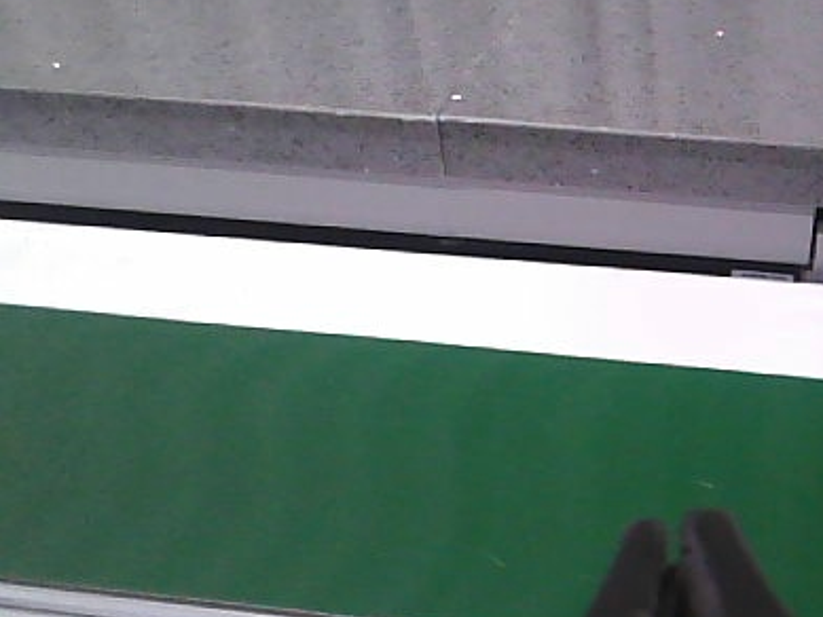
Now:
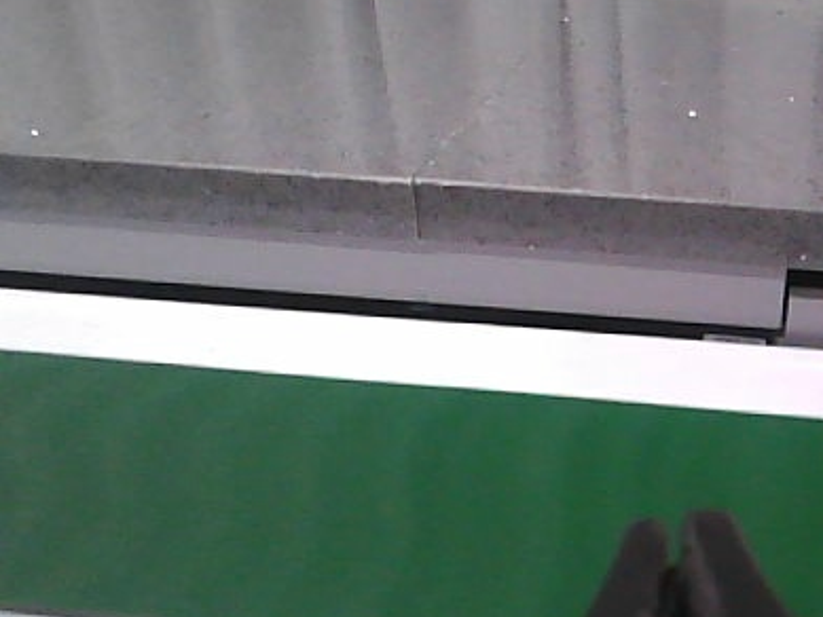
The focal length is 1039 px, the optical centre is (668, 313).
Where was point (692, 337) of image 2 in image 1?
[721, 273]
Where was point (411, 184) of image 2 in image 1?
[435, 122]
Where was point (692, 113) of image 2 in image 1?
[720, 33]
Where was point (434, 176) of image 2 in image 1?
[458, 112]
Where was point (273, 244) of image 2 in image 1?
[301, 179]
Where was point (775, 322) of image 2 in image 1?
[804, 257]
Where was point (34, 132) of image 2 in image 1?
[56, 64]
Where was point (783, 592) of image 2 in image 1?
[807, 571]
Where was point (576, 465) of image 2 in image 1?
[605, 434]
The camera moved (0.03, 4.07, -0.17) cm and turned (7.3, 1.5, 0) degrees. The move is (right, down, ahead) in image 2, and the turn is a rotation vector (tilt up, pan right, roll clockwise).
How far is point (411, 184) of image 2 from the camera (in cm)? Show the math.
Match in image 1: (435, 122)
Lens distortion: small
Without the rotation = (435, 122) rotated by (-7.3, -1.5, 0) degrees = (410, 256)
Parallax in y = 256 - 184 = 72 px
Pixels from centre = 256 - 313 = -57 px
Depth = (focal length × move down - pixels from centre × move ahead) / parallax = (1039 × 4.07 - (-57) × (-0.17)) / 72 = (4228.73 - 9.69) / 72 = 4219.04 / 72 = 58.6 cm
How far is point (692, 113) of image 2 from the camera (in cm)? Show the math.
Match in image 1: (720, 33)
Lens distortion: small
Without the rotation = (720, 33) rotated by (-7.3, -1.5, 0) degrees = (692, 171)
Parallax in y = 171 - 113 = 58 px
Pixels from centre = 171 - 313 = -142 px
Depth = (focal length × move down - pixels from centre × move ahead) / parallax = (1039 × 4.07 - (-142) × (-0.17)) / 58 = (4228.73 - 24.14) / 58 = 4204.59 / 58 = 72.5 cm
